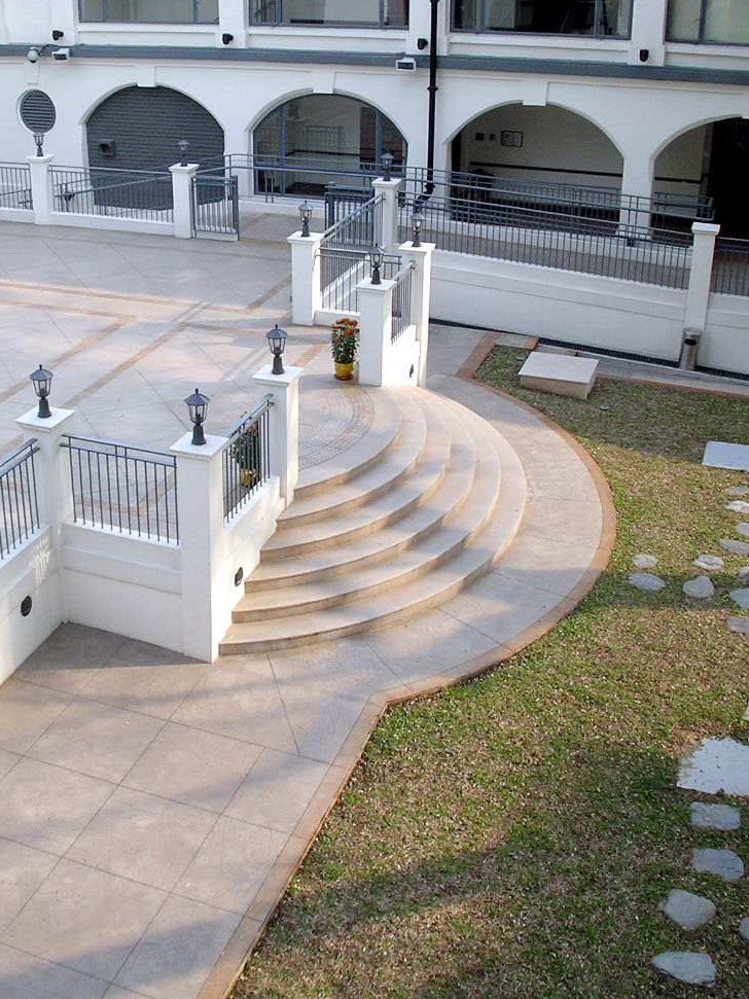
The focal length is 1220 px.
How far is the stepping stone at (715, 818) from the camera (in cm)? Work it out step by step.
Edges: (690, 815), (740, 819)
Actual size ≈ 38.6 cm
Size in the image = √((740 − 690)² + (819 − 815)²) = 50 px
Distance = focal length × actual size ÷ size in the image = 1220 × 38.6 ÷ 50 = 941.8 cm
